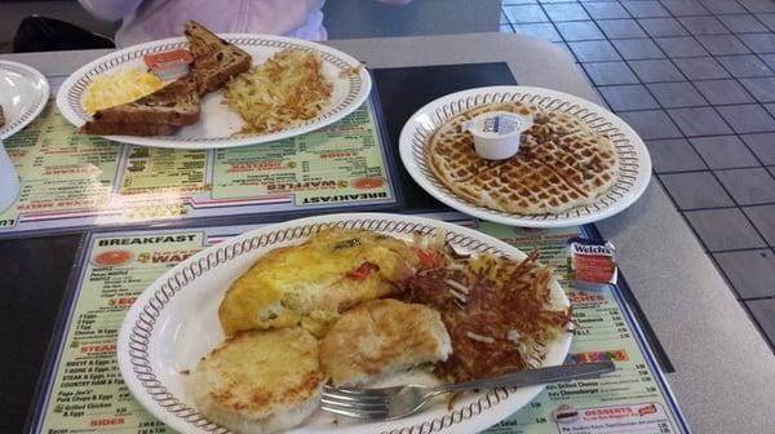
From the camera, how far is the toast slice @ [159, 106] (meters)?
I'd estimate 0.981 meters.
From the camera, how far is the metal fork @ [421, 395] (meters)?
I'd estimate 0.731 meters.
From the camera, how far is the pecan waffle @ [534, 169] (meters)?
I'd estimate 0.936 meters.
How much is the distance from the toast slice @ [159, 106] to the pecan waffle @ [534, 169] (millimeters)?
That's roughly 342 millimeters.
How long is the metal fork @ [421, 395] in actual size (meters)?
It's about 0.197 meters long.
